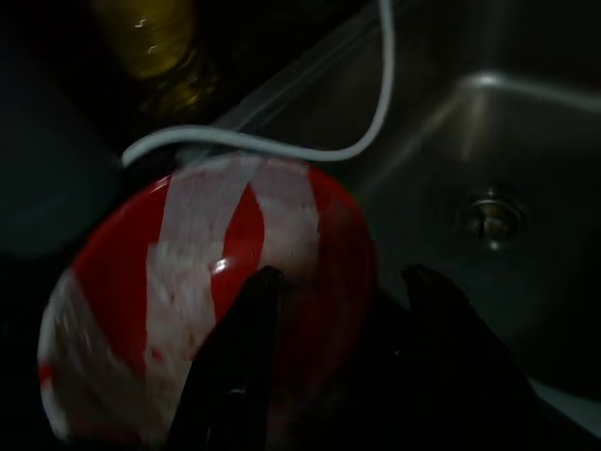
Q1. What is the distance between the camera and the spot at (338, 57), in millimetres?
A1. 411 mm

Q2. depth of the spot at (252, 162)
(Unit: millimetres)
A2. 179 mm

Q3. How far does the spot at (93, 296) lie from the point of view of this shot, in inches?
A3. 6.9 in

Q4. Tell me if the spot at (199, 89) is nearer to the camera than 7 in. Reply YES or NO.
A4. NO

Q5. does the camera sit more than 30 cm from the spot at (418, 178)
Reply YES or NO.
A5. YES

